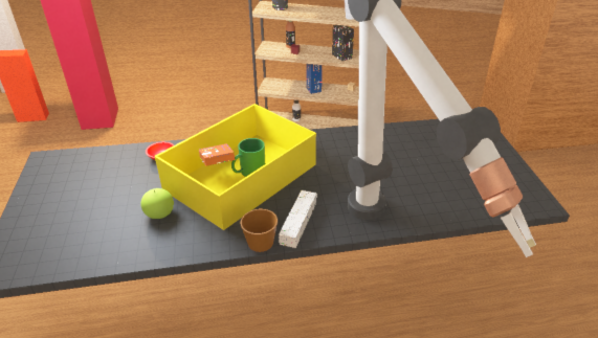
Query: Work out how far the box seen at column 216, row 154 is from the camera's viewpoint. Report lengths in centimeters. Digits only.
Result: 147
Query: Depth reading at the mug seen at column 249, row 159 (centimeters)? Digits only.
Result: 150
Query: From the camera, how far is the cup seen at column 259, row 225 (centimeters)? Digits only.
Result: 134
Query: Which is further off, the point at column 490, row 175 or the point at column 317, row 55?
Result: point at column 317, row 55
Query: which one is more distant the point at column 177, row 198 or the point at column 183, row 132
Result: point at column 183, row 132
